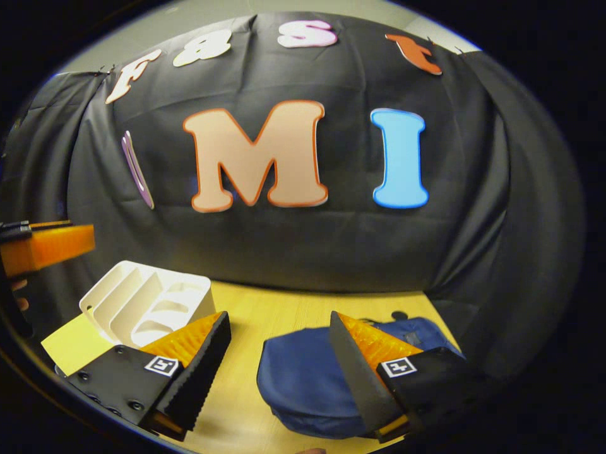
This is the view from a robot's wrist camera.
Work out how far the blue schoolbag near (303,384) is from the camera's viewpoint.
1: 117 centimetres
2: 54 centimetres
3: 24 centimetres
3
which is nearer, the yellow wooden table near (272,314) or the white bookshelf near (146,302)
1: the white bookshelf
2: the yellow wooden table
1
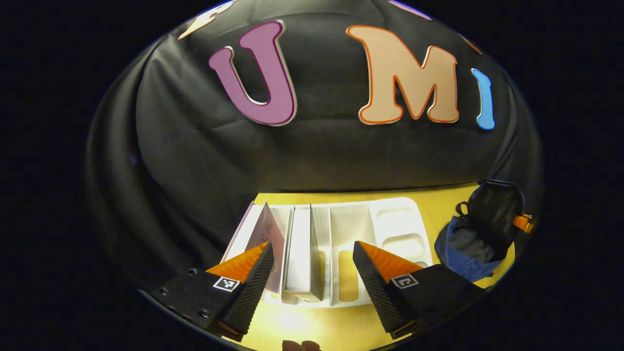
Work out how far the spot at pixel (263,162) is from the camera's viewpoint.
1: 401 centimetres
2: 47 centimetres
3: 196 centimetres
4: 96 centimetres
2
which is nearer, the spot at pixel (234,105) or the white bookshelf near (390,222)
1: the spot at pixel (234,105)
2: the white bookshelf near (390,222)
2
